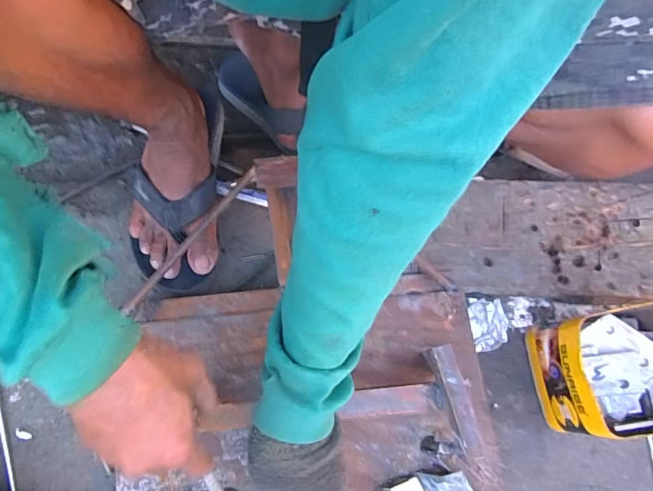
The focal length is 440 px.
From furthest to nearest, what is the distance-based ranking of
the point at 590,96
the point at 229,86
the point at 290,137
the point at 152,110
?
the point at 229,86 → the point at 290,137 → the point at 152,110 → the point at 590,96

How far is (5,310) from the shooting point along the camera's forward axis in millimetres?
217

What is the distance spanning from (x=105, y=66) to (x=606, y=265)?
52.5 centimetres

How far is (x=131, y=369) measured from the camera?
24.2 cm

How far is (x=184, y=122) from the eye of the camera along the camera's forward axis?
45.4 cm

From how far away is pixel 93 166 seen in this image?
59.5cm

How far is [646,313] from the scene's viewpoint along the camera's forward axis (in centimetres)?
51.7

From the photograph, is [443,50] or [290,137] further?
[290,137]

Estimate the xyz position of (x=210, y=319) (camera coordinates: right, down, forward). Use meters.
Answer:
(-0.127, 0.080, 0.456)

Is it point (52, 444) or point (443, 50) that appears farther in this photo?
point (52, 444)

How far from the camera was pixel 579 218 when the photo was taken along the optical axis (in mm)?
557

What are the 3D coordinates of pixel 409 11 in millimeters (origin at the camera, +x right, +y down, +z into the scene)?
(30, -92, 198)

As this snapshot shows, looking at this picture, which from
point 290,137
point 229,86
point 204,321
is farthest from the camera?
point 229,86

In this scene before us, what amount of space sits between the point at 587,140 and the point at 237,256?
13.40 inches

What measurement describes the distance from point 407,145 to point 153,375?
0.193 m

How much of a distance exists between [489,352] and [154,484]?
0.378m

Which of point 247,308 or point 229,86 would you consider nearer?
point 247,308

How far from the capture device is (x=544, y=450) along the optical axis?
487 millimetres

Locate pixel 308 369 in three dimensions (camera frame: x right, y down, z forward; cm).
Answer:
(-1.5, 9.3, 32.1)

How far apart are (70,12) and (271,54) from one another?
0.965 feet

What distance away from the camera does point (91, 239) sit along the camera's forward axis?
0.262 meters

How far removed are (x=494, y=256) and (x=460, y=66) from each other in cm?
35.1

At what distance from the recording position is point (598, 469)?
19.24 inches
